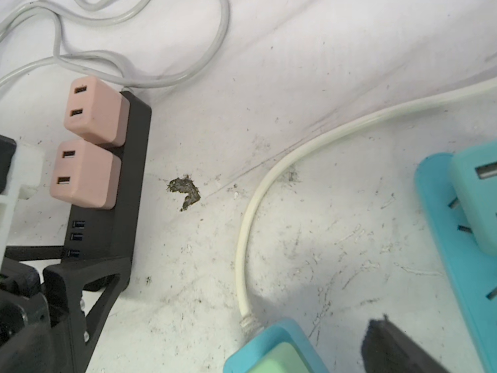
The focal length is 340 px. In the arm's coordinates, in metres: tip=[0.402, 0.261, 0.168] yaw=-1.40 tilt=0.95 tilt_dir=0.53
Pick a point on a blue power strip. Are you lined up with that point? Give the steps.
Blue power strip: at (280, 333)
Going straight down, the gripper lands at: (300, 316)
Gap right in the picture ~ -0.006 m
Gap up in the picture ~ -0.006 m
Picture right, in the arm's axes = (cos(yaw), sin(yaw)) = (cos(-1.40), sin(-1.40)) = (0.170, -0.985)
Picture up, in the arm's axes = (-sin(yaw), cos(yaw)) = (0.985, 0.170)
Move = gap right * picture right + gap up * picture up = -0.006 * (0.170, -0.985) + (-0.006) * (0.985, 0.170) = (-0.007, 0.005) m
Target = tip + move = (0.402, 0.261) + (-0.007, 0.005) = (0.395, 0.266) m
Distance to move = sqrt((-0.007)**2 + 0.005**2) = 0.009 m
Lined up (within 0.02 m)? 0.009 < 0.02, so yes
